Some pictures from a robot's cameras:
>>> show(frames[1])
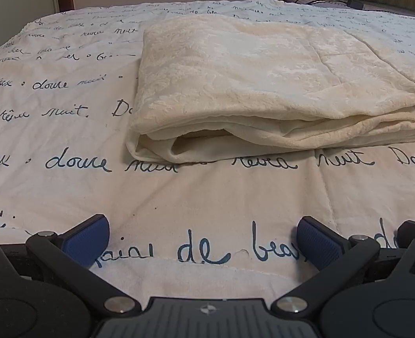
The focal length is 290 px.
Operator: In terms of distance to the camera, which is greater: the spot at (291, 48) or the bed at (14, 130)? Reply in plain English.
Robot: the spot at (291, 48)
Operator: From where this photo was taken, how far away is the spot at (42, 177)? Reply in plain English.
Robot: About 16.5 cm.
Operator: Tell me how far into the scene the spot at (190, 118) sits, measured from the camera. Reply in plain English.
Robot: Looks like 15.9 cm.
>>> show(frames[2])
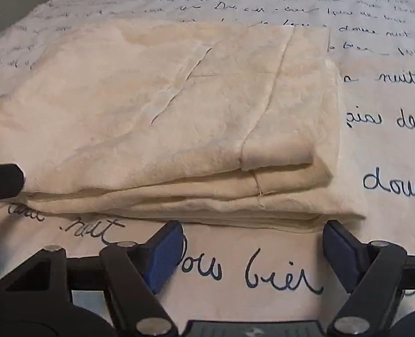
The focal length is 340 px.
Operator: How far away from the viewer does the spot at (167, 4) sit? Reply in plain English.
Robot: Approximately 50.4 cm.
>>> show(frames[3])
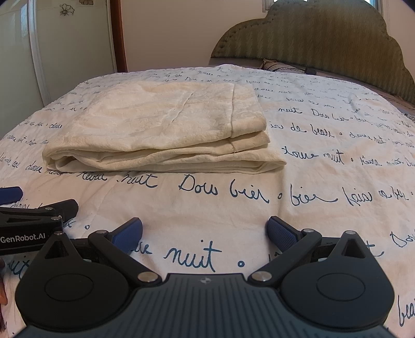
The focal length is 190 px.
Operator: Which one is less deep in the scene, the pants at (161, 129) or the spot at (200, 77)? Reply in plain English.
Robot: The pants at (161, 129), it seems.
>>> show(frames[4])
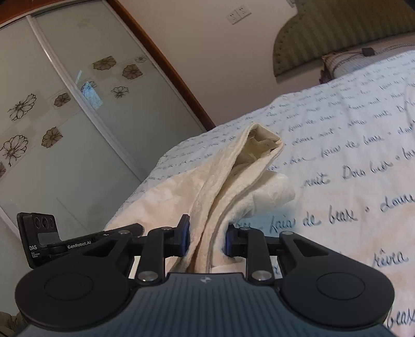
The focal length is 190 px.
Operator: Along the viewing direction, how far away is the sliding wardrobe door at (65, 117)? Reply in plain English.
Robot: 84.9 cm, roughly.
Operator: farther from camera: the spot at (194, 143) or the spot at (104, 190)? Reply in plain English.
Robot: That's the spot at (104, 190).
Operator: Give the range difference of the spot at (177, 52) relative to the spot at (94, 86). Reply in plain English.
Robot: 35.4 cm.
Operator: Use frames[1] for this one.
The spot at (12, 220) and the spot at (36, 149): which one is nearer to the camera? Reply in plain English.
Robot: That would be the spot at (12, 220).
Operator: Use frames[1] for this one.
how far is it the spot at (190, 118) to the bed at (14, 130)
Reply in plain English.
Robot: About 16.0 cm, straight-line.
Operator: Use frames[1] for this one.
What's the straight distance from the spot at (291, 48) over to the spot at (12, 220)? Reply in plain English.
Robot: About 27.8 cm apart.
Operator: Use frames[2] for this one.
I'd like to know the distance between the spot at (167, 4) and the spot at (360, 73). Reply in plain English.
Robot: Straight line: 36.4 cm.
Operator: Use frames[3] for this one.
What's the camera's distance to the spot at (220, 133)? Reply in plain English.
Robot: About 17.1 cm.
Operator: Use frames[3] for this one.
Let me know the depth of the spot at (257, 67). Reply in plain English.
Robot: The spot at (257, 67) sits about 124.3 cm away.
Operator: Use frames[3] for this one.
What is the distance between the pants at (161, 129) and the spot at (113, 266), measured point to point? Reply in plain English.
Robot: 15.5 cm
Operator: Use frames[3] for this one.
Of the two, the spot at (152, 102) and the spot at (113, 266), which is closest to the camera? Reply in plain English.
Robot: The spot at (113, 266) is closer.
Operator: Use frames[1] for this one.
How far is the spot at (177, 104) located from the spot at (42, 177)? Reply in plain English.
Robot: Looks like 9.8 cm.
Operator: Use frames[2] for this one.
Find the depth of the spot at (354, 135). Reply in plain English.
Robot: Close to 20.4 cm.
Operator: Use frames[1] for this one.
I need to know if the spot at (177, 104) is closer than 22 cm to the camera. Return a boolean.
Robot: True
